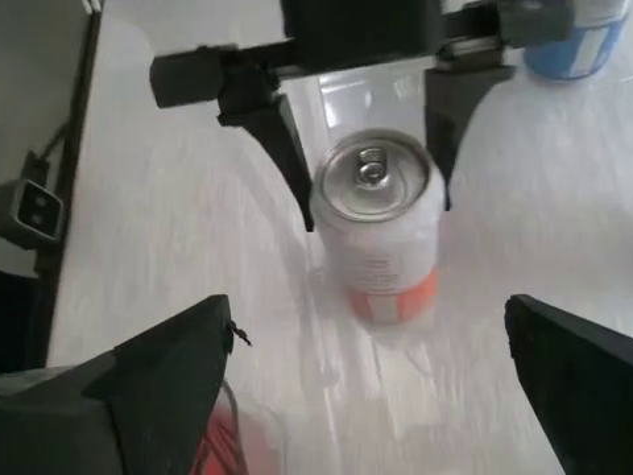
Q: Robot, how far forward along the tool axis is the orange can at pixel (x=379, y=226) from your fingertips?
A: The approach-axis offset between the TCP and the orange can at pixel (x=379, y=226) is 9.4 centimetres.
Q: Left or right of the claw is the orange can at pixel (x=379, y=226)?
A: The side of the gripper that the orange can at pixel (x=379, y=226) is on is the right.
